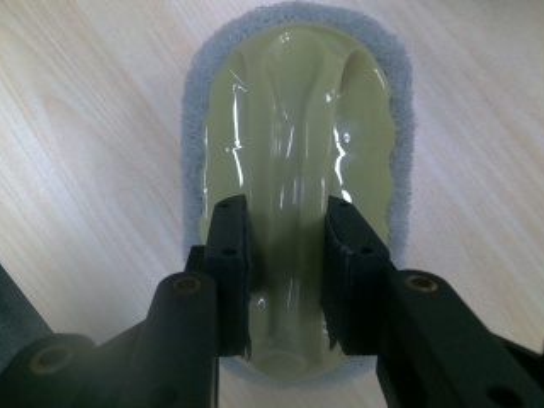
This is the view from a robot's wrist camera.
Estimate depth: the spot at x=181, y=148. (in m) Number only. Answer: 0.161
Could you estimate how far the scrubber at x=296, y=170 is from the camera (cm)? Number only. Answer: 9.5
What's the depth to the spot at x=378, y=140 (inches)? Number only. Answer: 4.8
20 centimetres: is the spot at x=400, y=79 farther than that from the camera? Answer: nope
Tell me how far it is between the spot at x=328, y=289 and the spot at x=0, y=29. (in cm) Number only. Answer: 17.9
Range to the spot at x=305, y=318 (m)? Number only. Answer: 0.099
